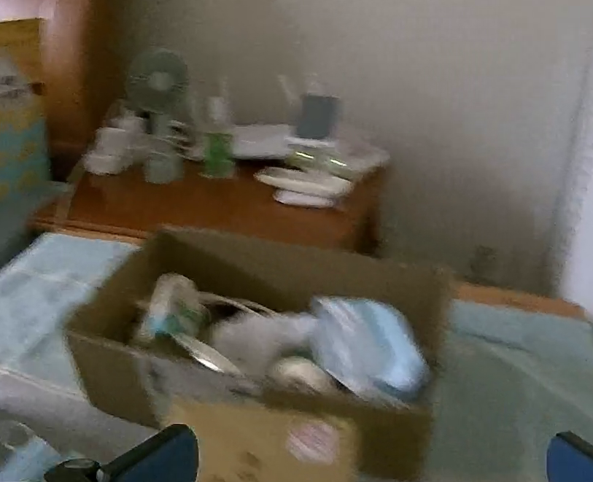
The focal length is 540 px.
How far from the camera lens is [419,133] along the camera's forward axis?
3.141 feet

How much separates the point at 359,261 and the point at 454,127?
642 millimetres

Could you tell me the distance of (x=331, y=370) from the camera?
0.981 ft

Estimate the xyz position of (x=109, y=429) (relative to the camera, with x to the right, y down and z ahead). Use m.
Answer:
(-0.125, 0.117, 0.324)

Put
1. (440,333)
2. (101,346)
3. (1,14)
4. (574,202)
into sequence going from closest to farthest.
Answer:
(101,346), (440,333), (574,202), (1,14)

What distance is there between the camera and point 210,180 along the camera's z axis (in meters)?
0.871

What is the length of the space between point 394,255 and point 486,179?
0.242m

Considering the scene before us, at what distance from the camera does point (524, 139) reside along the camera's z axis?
0.898m

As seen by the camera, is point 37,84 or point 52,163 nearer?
point 37,84

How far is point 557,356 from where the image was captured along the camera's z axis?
379 millimetres

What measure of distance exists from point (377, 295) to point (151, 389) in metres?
0.169

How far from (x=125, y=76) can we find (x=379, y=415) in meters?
0.991

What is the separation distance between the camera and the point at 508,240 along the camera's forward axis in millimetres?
985

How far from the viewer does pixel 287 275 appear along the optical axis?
398 millimetres

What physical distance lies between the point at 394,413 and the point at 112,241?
0.396 meters

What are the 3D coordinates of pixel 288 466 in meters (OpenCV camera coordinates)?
(-0.005, 0.098, 0.225)

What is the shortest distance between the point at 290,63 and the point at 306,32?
2.62 inches

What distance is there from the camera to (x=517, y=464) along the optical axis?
285 millimetres

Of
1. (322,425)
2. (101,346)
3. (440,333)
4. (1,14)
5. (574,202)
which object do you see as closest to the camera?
(322,425)

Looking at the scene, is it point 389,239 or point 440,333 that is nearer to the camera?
point 440,333

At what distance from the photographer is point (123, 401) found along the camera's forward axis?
318 mm

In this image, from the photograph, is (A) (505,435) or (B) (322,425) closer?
(B) (322,425)

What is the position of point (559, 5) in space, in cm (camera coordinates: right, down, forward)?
(42.3, -41.4, 78.2)
